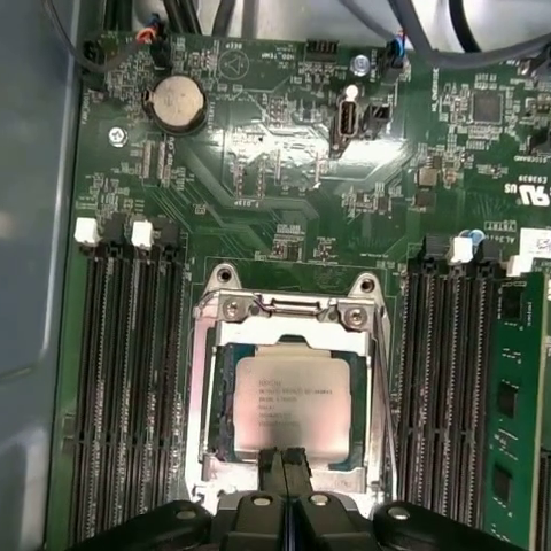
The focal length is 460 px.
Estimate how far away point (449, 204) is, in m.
0.180
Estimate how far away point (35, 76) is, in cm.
15.0
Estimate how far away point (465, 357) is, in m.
0.174
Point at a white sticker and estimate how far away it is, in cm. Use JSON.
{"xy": [535, 240], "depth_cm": 17.9}
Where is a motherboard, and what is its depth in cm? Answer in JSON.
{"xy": [346, 253], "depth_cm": 17.9}
